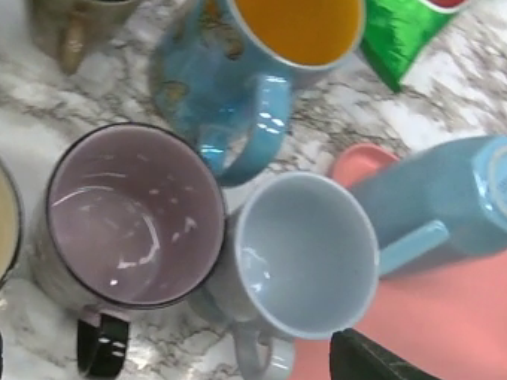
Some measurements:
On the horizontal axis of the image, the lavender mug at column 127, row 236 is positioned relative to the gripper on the left.
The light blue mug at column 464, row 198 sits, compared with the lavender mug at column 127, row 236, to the right in the photo.
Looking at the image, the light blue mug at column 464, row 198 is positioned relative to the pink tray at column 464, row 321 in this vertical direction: up.
